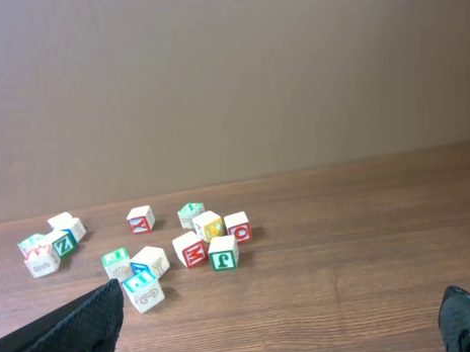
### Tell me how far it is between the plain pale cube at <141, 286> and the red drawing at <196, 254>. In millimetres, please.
79 millimetres

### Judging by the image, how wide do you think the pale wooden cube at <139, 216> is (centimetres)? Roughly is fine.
4 centimetres

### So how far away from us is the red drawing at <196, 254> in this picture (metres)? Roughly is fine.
0.42 metres

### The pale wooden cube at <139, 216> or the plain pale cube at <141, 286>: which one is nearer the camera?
the plain pale cube

